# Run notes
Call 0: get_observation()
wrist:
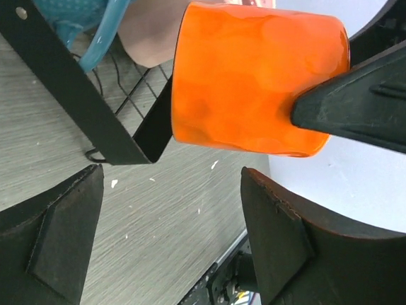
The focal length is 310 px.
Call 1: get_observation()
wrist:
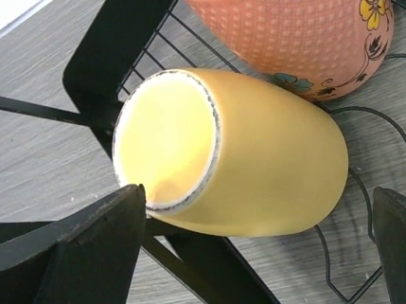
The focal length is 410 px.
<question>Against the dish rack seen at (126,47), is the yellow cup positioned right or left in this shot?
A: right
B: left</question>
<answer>A</answer>
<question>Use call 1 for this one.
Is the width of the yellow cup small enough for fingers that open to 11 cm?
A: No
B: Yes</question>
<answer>B</answer>
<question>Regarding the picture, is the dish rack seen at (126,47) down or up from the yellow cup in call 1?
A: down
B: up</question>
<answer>B</answer>
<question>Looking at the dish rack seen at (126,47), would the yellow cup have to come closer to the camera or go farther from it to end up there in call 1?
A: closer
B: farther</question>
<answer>B</answer>
